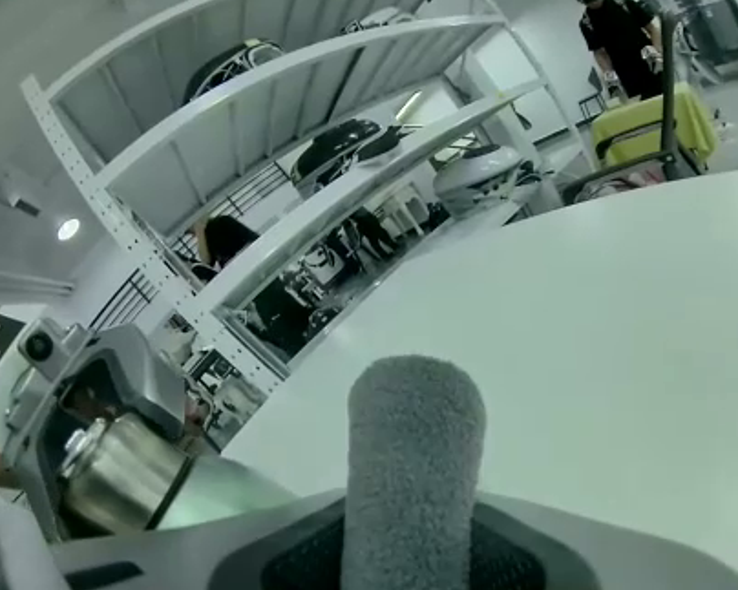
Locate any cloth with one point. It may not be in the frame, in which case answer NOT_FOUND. (x=408, y=512)
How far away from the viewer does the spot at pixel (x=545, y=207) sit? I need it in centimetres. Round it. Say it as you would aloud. One hundred seventy-six centimetres.
